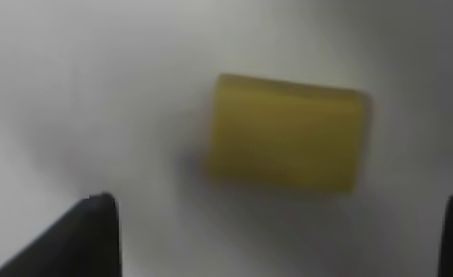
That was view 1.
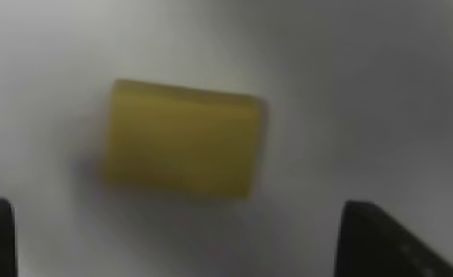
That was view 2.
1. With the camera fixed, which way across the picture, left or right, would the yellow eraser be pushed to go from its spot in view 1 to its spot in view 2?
Left
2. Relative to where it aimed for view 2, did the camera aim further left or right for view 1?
Left
